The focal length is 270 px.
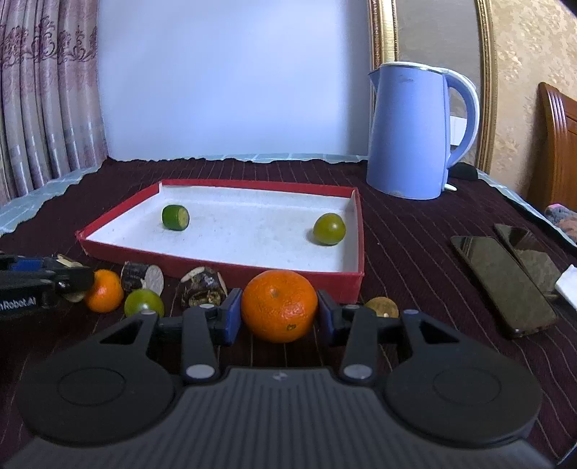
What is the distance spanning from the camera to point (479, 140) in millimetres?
639

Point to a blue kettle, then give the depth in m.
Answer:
[407,137], 0.389 m

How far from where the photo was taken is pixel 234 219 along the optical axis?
1.169 ft

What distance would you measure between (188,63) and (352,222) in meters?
0.939

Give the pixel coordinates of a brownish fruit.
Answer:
[382,306]

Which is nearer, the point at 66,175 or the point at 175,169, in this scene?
the point at 175,169

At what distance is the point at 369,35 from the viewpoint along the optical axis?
61.4 centimetres

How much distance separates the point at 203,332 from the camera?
7.5 centimetres

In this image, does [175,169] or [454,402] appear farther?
[175,169]

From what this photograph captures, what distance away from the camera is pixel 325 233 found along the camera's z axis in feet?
0.917

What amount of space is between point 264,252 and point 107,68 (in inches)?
50.90

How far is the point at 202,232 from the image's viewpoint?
1.076 feet

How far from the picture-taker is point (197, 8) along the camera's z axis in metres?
0.737

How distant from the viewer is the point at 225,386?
0.051m

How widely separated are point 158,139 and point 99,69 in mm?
548

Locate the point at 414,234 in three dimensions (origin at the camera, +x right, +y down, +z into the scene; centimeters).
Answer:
(17.0, 0.8, 30.9)

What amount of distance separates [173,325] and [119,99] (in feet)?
4.297

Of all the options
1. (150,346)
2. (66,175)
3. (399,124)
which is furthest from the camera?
(66,175)

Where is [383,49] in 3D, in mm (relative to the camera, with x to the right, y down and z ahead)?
(300, -515, 602)

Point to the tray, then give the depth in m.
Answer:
(119, 207), 0.338 m
